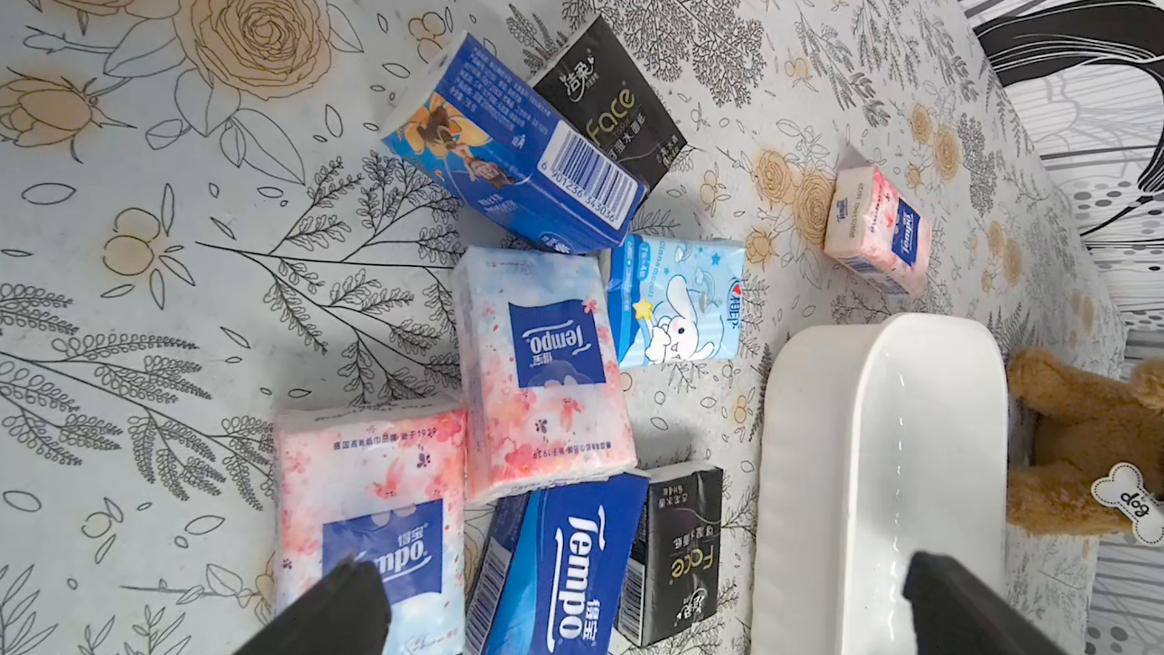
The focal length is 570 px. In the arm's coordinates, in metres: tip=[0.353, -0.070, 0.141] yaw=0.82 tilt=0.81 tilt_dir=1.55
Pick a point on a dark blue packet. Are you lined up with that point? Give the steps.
Dark blue packet: at (561, 573)
Going straight down, the gripper lands at: (433, 448)
Offset right in the image: about 0.046 m
Offset up in the image: about -0.049 m
Image right, in the arm's axes = (cos(yaw), sin(yaw)) = (cos(0.82), sin(0.82)) = (0.682, 0.731)
Image up, in the arm's axes = (-sin(yaw), cos(yaw)) = (-0.731, 0.682)
Move = offset right * image right + offset up * image up = 0.046 * (0.682, 0.731) + (-0.049) * (-0.731, 0.682) = (0.067, 0.000) m
New position = tip + move = (0.353, -0.070) + (0.067, 0.000) = (0.420, -0.070) m
Distance to move = sqrt(0.067^2 + 0.000^2) = 0.067 m
Lined up (within 0.02 m)? 0.067 >= 0.02, so no
